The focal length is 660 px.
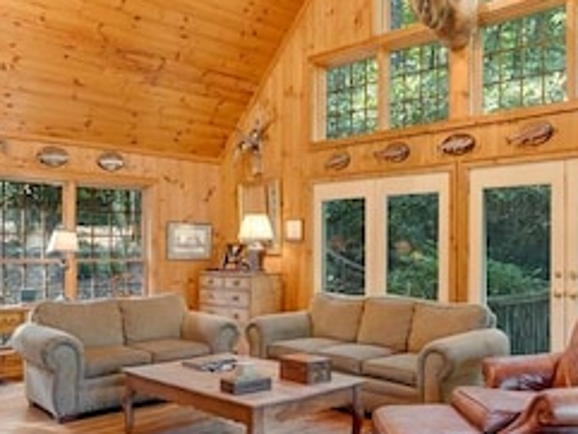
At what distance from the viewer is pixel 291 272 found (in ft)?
23.3

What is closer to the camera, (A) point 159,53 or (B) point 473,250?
(B) point 473,250

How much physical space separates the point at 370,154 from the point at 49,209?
332 centimetres

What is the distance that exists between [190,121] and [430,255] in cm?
317

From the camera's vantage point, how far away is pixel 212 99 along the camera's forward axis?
7393 mm

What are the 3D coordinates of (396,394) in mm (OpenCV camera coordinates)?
(770, 1248, 4504)

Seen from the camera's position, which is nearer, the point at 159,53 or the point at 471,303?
the point at 471,303

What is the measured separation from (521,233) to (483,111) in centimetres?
113

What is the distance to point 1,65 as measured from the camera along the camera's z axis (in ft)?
20.0

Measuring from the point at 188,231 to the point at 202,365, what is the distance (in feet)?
11.5

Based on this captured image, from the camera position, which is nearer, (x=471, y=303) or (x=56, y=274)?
(x=471, y=303)

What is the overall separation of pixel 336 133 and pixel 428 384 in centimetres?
332

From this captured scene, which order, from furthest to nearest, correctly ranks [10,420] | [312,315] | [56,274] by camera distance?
[56,274], [312,315], [10,420]

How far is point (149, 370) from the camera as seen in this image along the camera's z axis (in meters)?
4.37

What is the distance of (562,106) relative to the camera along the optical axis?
4829 mm

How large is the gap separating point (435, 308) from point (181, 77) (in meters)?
3.62

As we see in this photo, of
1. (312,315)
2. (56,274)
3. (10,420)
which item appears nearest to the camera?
(10,420)

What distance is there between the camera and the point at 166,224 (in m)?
7.65

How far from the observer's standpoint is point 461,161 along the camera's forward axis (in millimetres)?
5532

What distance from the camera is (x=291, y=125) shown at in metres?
7.22

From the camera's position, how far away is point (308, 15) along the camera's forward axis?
7094 millimetres

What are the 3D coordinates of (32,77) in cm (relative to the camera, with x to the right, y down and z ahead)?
(-223, -121, 630)

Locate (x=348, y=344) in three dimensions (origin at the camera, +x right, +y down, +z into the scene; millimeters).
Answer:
(523, 1069, 5442)
